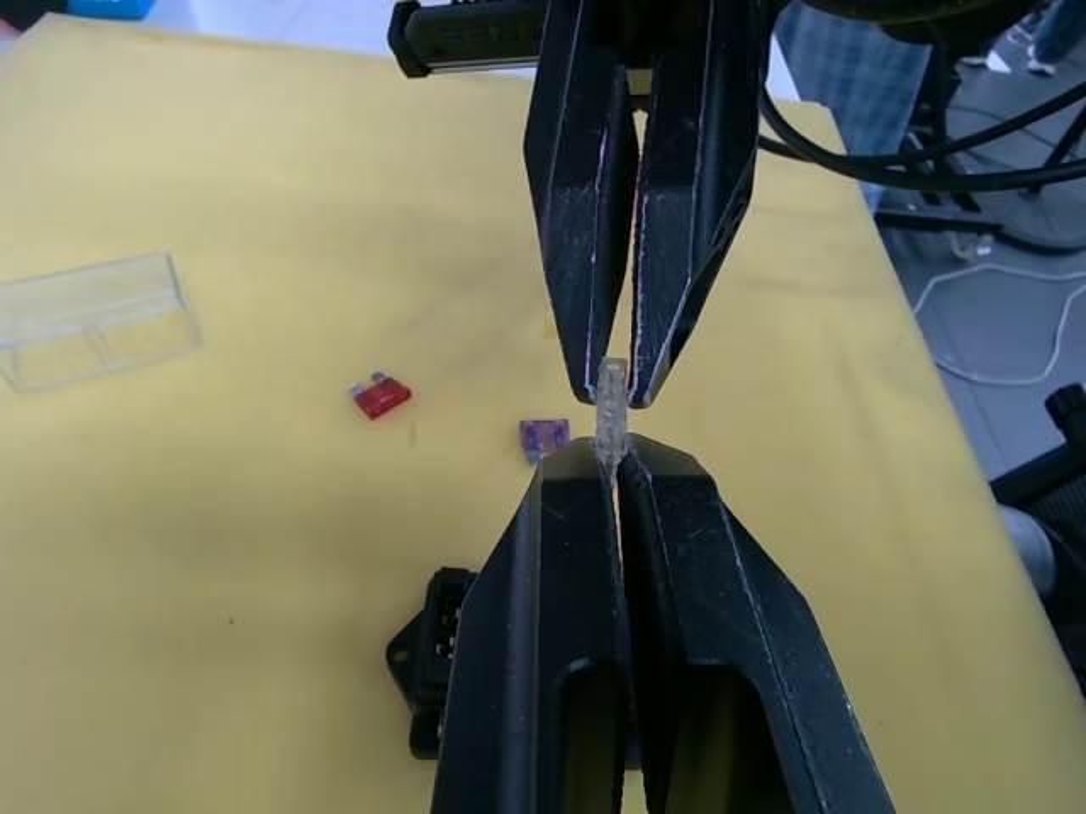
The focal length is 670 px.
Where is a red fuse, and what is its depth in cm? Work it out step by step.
Location: (382, 399)
Edges: (358, 406), (399, 382)
Size in the image = √((399 - 358)² + (406 - 382)²) = 48 px
Real size ≈ 1.7 cm
Distance = focal length · real size / size in the image = 670 · 1.7 / 48 = 23.7 cm
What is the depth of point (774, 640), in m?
0.061
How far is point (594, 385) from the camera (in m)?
0.089
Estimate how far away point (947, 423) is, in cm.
26.7
